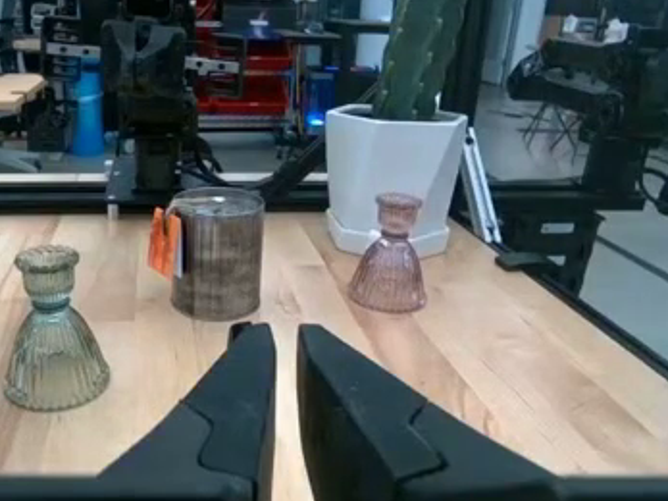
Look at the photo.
(1) Report the point-to-point distance between the surface at [8, 336] and the surface at [110, 397]. In centimeters, please. Digits only.
Solution: 11.8
(2) Report the point-to-point distance between the surface at [274, 83] and the surface at [189, 122]. In centimeters, please. Digits only.
Solution: 441.1
(3) Report the point-to-point distance between the surface at [364, 185] and the surface at [368, 241]. In centimeters, please. Digits only.
Solution: 5.9
(4) How far from the camera would you say the surface at [8, 336] is, in centimeters? Digits only.
Solution: 44.0
(5) Checking: how far is the surface at [43, 103] from my camera right now, in centimeters? Digits only.
Solution: 215.4
(6) Which object, the surface at [189, 122] or the surface at [110, 397], has more distance to the camera?
Solution: surface at [189, 122]
